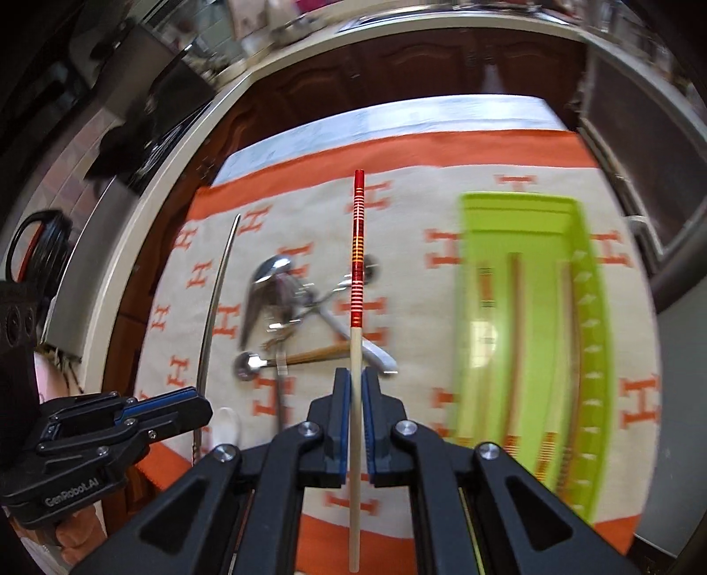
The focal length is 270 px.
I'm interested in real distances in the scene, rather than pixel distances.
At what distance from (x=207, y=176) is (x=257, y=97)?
39.4cm

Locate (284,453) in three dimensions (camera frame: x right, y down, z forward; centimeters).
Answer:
(-2.0, 4.2, 6.7)

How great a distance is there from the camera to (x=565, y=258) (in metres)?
0.192

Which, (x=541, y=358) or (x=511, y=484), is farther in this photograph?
(x=541, y=358)

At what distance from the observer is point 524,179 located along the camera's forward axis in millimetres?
237

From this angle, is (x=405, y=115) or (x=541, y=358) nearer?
(x=541, y=358)

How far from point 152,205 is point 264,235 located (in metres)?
0.310

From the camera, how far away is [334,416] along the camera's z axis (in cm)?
8.5

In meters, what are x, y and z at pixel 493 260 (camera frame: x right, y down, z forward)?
(0.124, -0.040, 0.217)

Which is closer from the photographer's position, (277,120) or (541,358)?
(541,358)

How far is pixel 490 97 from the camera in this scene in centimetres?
31.8

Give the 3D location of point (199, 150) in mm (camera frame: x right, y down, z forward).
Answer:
(-377, -376, 499)

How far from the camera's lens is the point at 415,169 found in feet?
0.947

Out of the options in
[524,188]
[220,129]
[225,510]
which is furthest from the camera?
[220,129]

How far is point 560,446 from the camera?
14.1 cm

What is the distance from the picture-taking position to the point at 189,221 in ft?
1.392

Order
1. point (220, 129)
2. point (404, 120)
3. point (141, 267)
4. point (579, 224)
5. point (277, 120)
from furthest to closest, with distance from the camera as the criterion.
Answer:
point (277, 120), point (220, 129), point (141, 267), point (404, 120), point (579, 224)

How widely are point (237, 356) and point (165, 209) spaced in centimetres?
41.0

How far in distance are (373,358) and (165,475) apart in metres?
0.337

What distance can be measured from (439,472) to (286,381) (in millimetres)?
207

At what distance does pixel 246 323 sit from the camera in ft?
0.914

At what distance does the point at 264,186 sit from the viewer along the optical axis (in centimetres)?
38.1

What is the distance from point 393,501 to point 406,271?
0.200 meters
